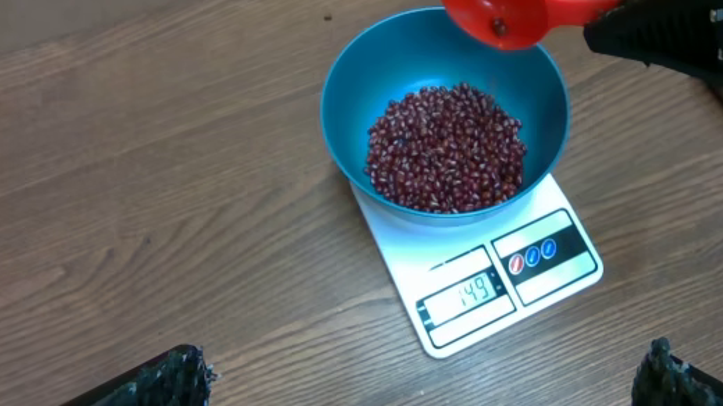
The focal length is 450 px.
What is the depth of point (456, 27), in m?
0.34
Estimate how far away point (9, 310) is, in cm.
35.4
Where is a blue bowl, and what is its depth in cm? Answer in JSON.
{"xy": [415, 52], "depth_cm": 35.8}
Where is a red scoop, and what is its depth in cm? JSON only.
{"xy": [506, 4], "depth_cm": 24.1}
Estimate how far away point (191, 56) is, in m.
0.45
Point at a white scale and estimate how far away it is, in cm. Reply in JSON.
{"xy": [483, 273], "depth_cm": 34.4}
